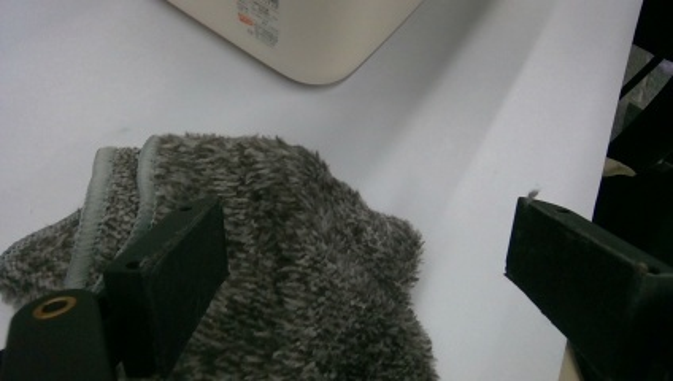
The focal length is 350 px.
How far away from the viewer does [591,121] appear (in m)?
0.253

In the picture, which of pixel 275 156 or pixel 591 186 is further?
pixel 591 186

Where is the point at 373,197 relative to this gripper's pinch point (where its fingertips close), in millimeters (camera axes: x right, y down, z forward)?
(11, -4, 80)

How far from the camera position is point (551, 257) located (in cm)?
8.1

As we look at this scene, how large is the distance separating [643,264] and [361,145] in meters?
0.157

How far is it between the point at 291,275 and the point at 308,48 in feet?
0.402

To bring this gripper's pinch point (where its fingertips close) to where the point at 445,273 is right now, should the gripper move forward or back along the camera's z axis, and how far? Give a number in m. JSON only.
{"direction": "forward", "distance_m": 0.067}

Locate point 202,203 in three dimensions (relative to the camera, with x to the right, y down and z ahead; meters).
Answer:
(-0.033, 0.003, 0.085)

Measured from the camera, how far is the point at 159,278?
0.062 m

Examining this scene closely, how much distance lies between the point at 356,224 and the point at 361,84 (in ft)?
0.405

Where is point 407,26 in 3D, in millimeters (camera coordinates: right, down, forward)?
(54, -127, 265)

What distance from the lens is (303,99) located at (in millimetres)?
216

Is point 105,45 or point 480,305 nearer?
point 480,305

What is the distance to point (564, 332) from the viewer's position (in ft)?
0.257

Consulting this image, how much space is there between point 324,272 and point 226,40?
18.5 centimetres

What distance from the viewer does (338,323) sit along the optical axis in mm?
108

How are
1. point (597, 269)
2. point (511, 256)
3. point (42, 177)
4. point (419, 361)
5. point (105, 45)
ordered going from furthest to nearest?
point (105, 45), point (42, 177), point (419, 361), point (511, 256), point (597, 269)

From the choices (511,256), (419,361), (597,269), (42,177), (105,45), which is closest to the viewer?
(597,269)

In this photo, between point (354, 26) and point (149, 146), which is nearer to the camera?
point (149, 146)

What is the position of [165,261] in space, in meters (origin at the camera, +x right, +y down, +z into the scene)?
(-0.032, 0.013, 0.064)

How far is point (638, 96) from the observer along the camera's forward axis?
4.458 ft

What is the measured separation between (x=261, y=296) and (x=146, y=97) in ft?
0.496

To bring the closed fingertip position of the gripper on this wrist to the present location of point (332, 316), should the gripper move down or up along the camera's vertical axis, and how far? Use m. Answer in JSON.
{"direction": "down", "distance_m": 0.032}

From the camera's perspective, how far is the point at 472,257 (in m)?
0.187

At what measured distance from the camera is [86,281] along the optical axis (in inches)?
4.28

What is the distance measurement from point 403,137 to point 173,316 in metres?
0.177

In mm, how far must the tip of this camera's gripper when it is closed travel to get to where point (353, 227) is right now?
27
